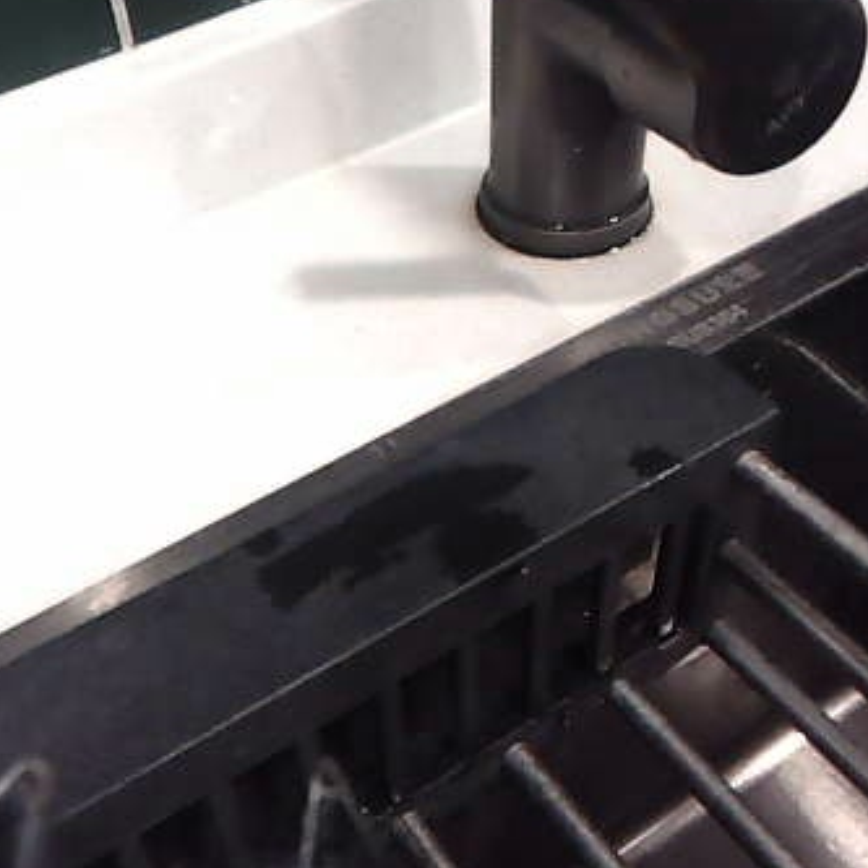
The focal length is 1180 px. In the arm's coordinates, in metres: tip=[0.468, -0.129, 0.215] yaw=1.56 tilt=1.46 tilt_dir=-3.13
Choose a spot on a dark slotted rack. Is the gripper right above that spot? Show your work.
Dark slotted rack: pixel (480, 624)
Where the gripper would land: below the picture
Offset right in the picture ≈ 0.027 m
Offset up in the picture ≈ 0.112 m
Picture right, in the arm's axes = (cos(yaw), sin(yaw)) = (cos(1.56), sin(1.56)) = (0.011, 1.000)
Picture up, in the arm's axes = (-sin(yaw), cos(yaw)) = (-1.000, 0.011)
Move = offset right * picture right + offset up * picture up = 0.027 * (0.011, 1.000) + 0.112 * (-1.000, 0.011) = (-0.112, 0.028) m
New position = tip + move = (0.468, -0.129) + (-0.112, 0.028) = (0.356, -0.101) m
Distance to move = sqrt((-0.112)^2 + 0.028^2) = 0.115 m
Lined up (within 0.02 m)? 0.115 >= 0.02, so no
